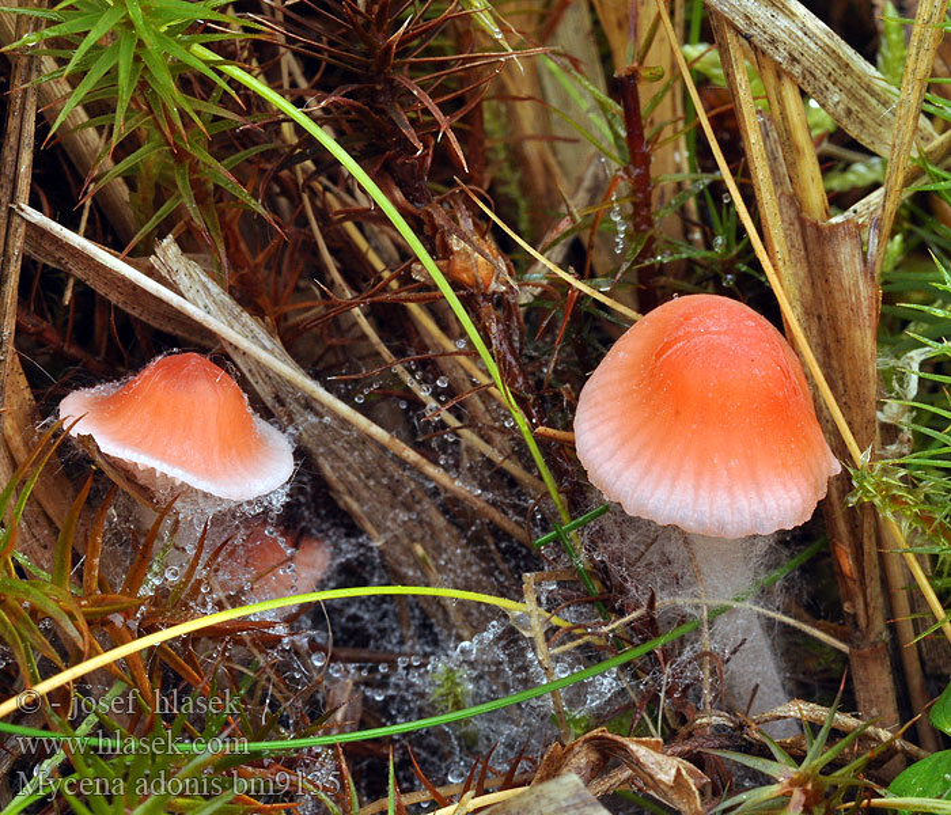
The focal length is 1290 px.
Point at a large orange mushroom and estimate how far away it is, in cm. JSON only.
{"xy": [709, 446], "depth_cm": 6.1}
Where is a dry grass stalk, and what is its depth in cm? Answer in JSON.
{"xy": [830, 338], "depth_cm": 7.0}
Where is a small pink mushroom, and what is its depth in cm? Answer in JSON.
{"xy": [182, 429], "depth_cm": 6.6}
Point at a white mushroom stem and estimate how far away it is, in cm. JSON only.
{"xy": [738, 622], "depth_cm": 7.2}
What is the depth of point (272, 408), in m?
0.07
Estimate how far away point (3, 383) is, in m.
0.07
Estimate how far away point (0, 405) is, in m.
0.07
